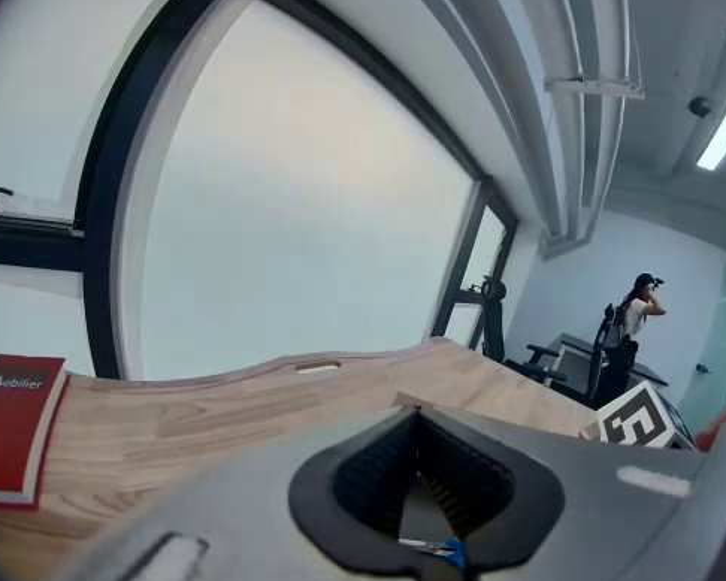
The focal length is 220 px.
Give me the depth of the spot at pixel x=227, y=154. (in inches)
23.2in.
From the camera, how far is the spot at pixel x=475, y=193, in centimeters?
133.7cm.
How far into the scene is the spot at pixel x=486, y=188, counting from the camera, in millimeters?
1328mm.
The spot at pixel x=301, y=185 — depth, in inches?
29.8in.
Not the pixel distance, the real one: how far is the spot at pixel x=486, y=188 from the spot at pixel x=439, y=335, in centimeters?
109.7cm.
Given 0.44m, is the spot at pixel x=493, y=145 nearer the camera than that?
No.
